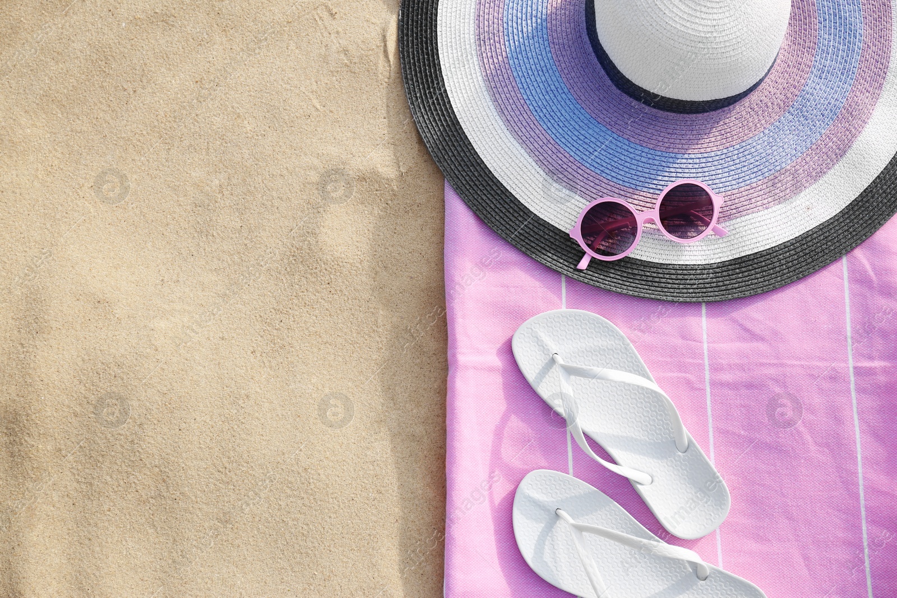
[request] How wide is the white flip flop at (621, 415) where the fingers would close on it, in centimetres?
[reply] 9.3
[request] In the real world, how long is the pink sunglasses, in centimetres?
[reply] 14.2
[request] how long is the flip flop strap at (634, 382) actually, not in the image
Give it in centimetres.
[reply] 13.6
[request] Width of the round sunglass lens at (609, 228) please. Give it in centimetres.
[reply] 5.2
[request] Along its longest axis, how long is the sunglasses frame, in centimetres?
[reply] 14.3
